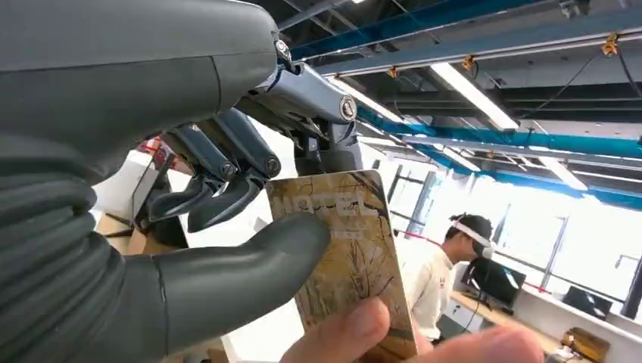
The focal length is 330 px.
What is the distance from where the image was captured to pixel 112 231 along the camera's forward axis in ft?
3.630

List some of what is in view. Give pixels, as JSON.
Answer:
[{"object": "brown patterned card", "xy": [348, 256]}, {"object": "headset-wearing person", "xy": [444, 272]}]
